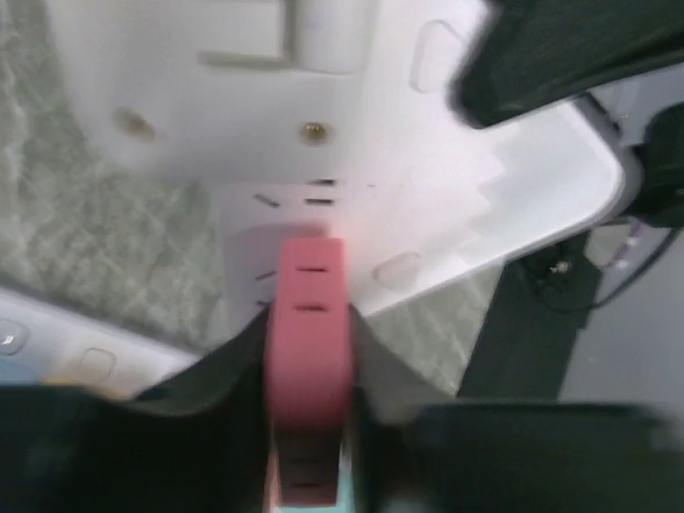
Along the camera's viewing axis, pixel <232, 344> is 0.103m out.
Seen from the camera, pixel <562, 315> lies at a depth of 0.437m.
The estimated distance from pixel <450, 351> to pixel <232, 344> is 0.301m.
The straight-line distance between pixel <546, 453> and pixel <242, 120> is 0.080m.
